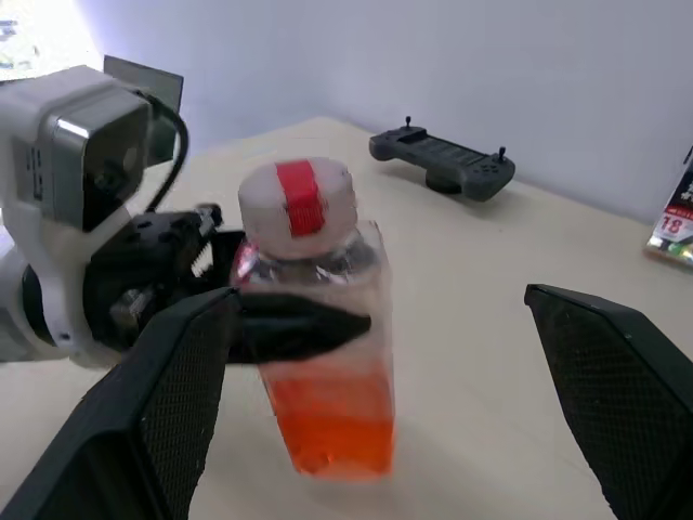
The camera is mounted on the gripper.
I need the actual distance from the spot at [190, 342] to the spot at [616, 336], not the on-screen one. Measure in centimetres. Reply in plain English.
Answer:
Just about 7.3 centimetres.
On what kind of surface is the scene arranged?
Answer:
The scene is arranged on a plain, cream-coloured tabletop beside a pale wall.
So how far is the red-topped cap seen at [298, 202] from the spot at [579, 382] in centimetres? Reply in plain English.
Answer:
Just about 8.3 centimetres.
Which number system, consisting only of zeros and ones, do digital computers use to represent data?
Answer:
The binary system.
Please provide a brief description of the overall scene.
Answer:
A white and black robotic arm holds a clear plastic bottle containing orange-red liquid above a pale tabletop. A dark device with two small joysticks rests near the wall, and a partly visible package lies at the right edge. The black jaws of another gripper extend into the foreground.
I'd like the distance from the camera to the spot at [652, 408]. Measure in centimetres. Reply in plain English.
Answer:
Somewhere near 6.3 centimetres.
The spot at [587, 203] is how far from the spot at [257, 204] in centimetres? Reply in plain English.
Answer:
They're about 59.5 centimetres apart.
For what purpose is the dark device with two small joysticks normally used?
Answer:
It is normally used to control a machine or a game by hand.
